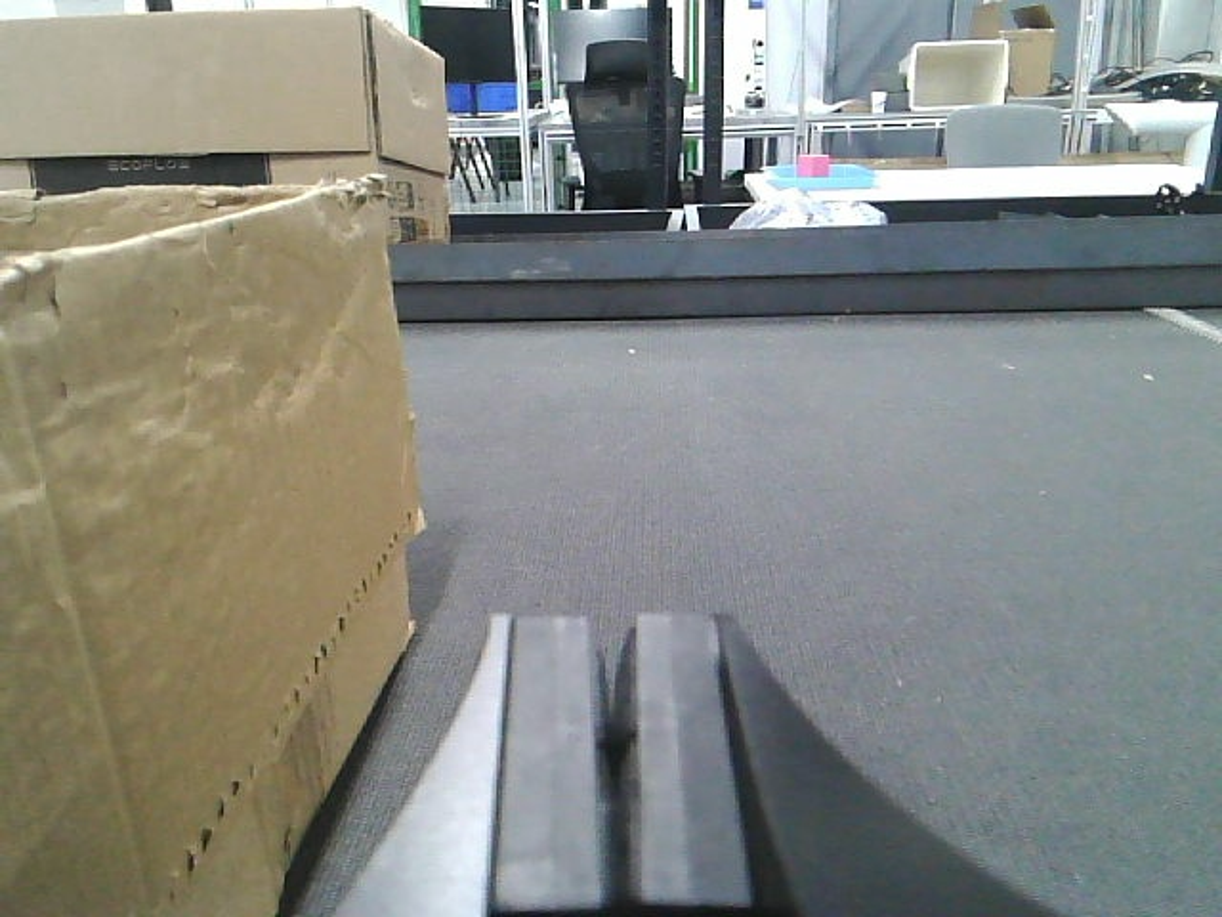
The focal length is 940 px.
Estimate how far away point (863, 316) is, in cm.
94.4
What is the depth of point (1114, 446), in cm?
60.0
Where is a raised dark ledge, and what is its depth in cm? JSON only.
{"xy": [802, 287], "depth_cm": 96.3}
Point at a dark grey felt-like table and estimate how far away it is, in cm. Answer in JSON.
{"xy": [860, 497], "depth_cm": 54.6}
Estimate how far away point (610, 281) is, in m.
0.977
